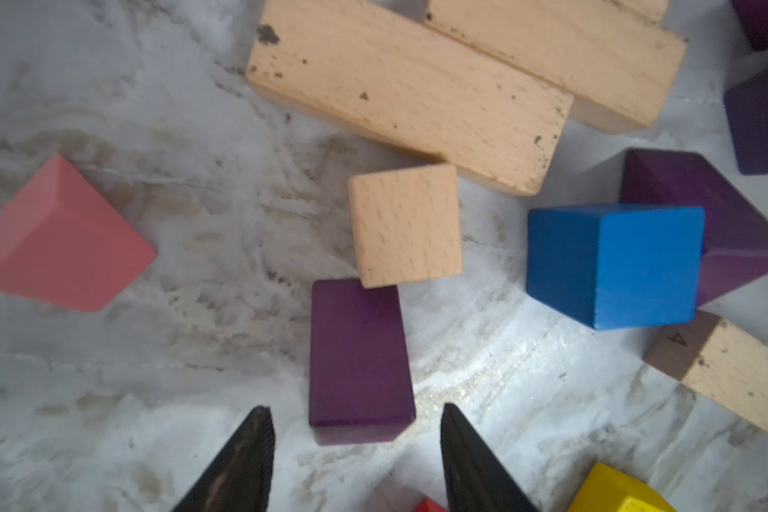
When shrinking the frame from the right edge only, which survives the crop longest, the plain wooden block seen at <346, 62> or the magenta-toned purple brick seen at <663, 188>?
the plain wooden block
If the plain wooden block seen at <346, 62> were pushed directly away from the magenta-toned purple brick seen at <663, 188>, would it move to the right or left in the image?
left
